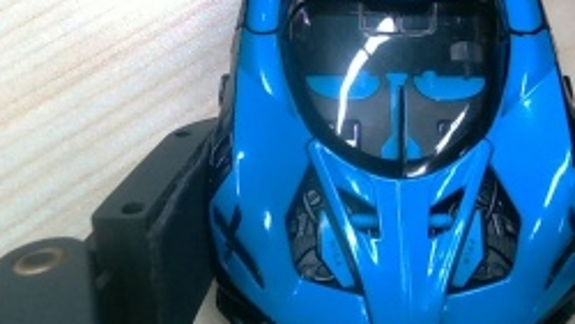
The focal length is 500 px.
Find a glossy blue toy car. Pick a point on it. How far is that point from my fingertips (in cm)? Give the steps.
Where the fingertips would meet: at (388, 152), depth: about 11.4 cm
Glossy blue toy car: at (403, 203), depth: about 7.4 cm
Ahead = object depth - fingertip depth = 7.4 - 11.4 = -4.0 cm
Right of the fingertips: about -0.1 cm
Down from the fingertips: about 0.5 cm
Distance = sqrt(ahead^2 + right^2 + down^2) = sqrt((-4.0)^2 + (-0.1)^2 + 0.5^2) = 4.0 cm
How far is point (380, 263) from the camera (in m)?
0.071
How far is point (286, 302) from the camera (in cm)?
7.1
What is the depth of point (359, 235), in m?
0.073
